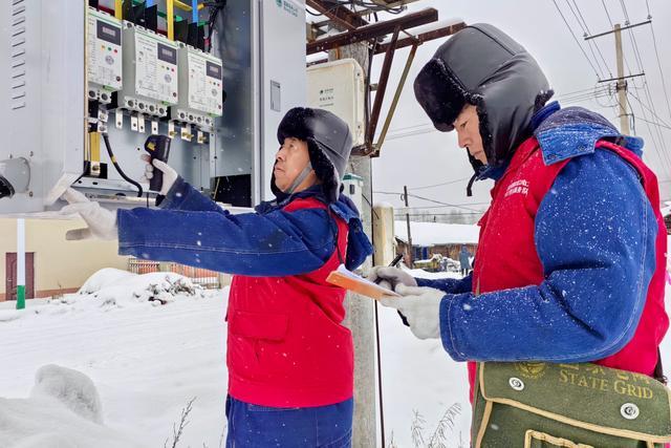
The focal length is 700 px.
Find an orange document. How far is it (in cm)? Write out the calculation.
Pixel: (359, 283)
Endpoints: (329, 274), (399, 296)
Size in the image = √((399 − 329)² + (296 − 274)²) = 73 px
Actual size ≈ 16.8 cm
Depth = focal length × actual size ÷ size in the image = 700 × 16.8 ÷ 73 = 161.1 cm
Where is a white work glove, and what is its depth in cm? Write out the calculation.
Pixel: (418, 310)
Endpoints: (396, 286), (439, 338)
Size in the image = √((439 − 396)² + (338 − 286)²) = 67 px
Actual size ≈ 14.9 cm
Depth = focal length × actual size ÷ size in the image = 700 × 14.9 ÷ 67 = 155.7 cm
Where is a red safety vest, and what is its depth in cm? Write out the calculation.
Pixel: (525, 265)
Endpoints: (494, 186), (659, 339)
Size in the image = √((659 − 494)² + (339 − 186)²) = 225 px
Actual size ≈ 49.9 cm
Depth = focal length × actual size ÷ size in the image = 700 × 49.9 ÷ 225 = 155.2 cm
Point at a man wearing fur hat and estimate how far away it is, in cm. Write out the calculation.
Pixel: (540, 222)
Endpoints: (477, 24), (584, 361)
Size in the image = √((584 − 477)² + (361 − 24)²) = 354 px
Actual size ≈ 74.7 cm
Depth = focal length × actual size ÷ size in the image = 700 × 74.7 ÷ 354 = 147.7 cm
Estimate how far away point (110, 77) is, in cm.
253.2
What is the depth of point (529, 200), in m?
1.522
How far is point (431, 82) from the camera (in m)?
1.890
